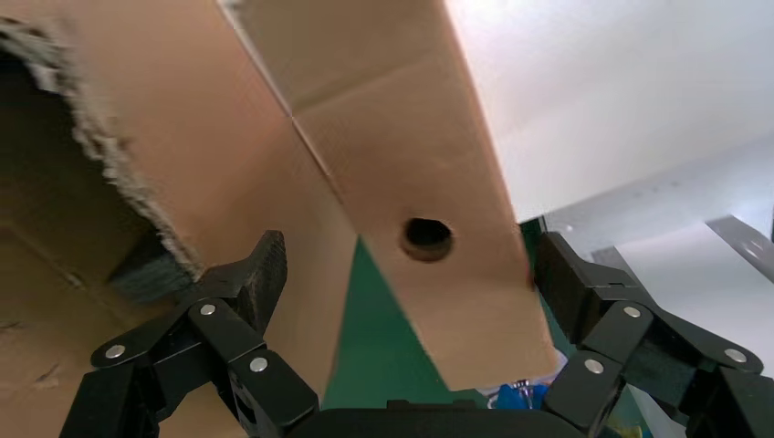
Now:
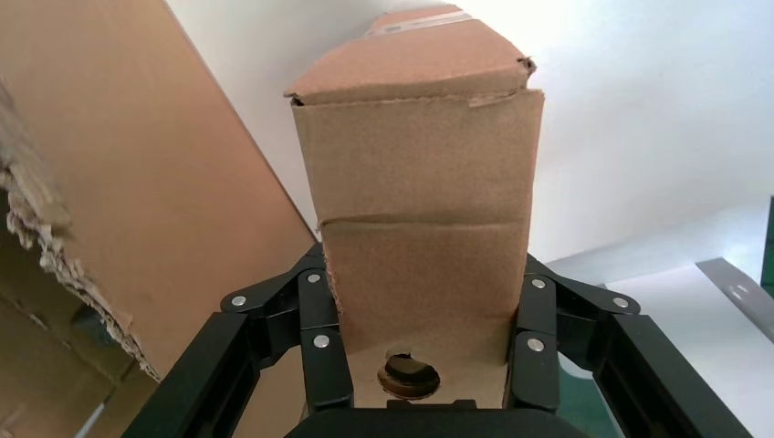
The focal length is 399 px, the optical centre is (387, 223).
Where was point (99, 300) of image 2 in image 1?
[158, 213]
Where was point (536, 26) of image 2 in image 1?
out of view
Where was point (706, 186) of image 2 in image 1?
[714, 119]
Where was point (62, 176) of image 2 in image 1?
[121, 99]
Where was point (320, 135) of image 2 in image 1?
moved
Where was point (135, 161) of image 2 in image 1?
[178, 97]
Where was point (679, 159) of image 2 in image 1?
[688, 92]
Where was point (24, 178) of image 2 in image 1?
[91, 95]
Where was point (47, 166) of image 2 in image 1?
[109, 89]
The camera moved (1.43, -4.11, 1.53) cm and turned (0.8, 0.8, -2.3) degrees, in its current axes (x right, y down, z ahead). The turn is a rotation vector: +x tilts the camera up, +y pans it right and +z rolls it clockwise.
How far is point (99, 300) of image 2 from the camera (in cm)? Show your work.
Match in image 1: (158, 213)
Lens distortion: small
With the camera's turn undone = (158, 213) rotated by (-0.8, -0.8, 2.3) degrees = (151, 209)
Disparity in y = 209 − 300 = -91 px
Pixels from centre = 209 − 223 = -14 px
Depth = (focal length × move down − pixels from centre × move ahead) / disparity = (399 × (-4.11) − (-14) × 1.53) / (-91) = (-1639.89 − (-21.42)) / (-91) = -1618.47 / (-91) = 17.8 cm
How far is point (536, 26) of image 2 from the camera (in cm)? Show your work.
Match in image 1: out of view, so can't triangulate
Estimated depth ≈ 24.9 cm
